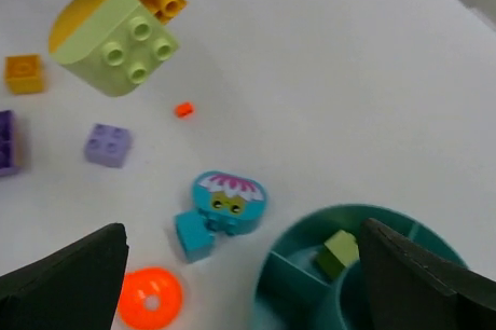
Operator: Does a tool sliding straight from the light green lego seen at (118,60) to the yellow lego seen at (24,77) move toward the image's left edge?
Robot: yes
Operator: Relative to the light green lego seen at (118,60), is steering to the right a move away from or toward it?
Robot: away from
